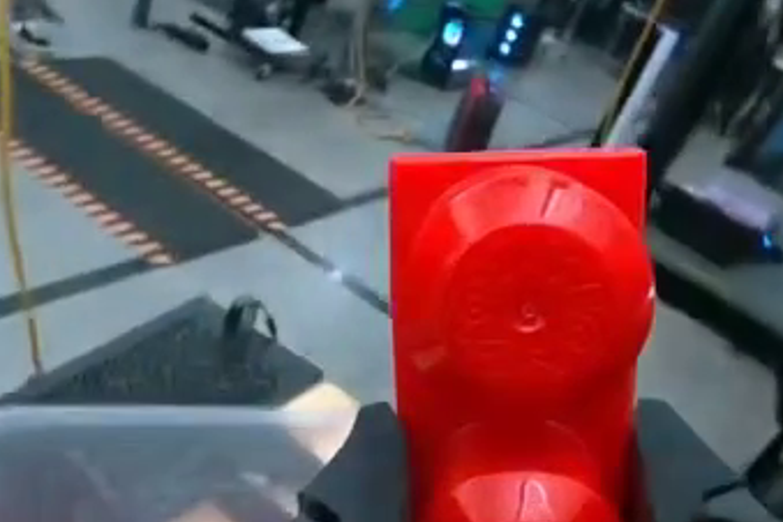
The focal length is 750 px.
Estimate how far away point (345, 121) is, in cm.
368.5
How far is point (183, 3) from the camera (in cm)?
401.3
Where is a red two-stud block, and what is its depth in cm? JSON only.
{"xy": [523, 266], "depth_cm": 7.8}
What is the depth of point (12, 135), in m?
2.556
